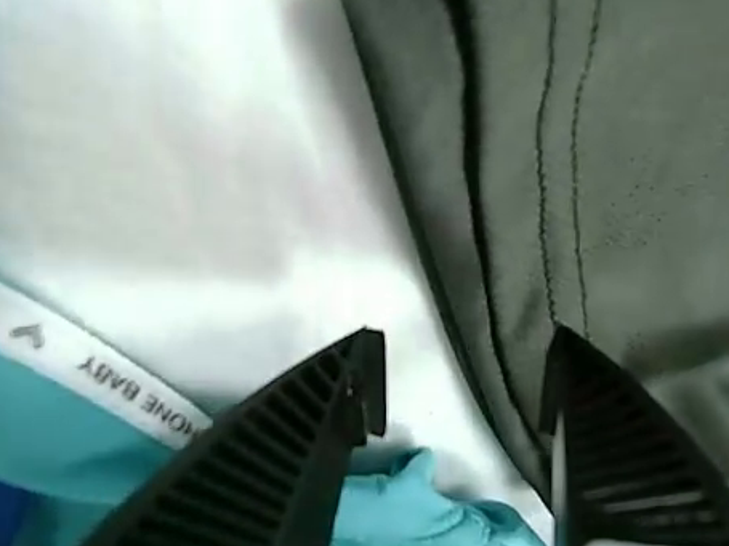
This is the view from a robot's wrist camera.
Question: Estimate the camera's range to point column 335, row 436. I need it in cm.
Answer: 11.1 cm

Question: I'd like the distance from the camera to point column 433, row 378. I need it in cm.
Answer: 16.2 cm

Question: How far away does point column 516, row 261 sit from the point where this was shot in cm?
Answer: 13.8 cm

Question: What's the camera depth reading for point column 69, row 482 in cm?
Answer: 14.6 cm

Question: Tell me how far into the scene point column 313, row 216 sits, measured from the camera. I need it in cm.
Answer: 12.9 cm

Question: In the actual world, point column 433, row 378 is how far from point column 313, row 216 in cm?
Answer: 5.3 cm

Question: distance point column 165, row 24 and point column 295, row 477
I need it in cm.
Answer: 6.5 cm

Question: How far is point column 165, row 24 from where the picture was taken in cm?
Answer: 10.4 cm

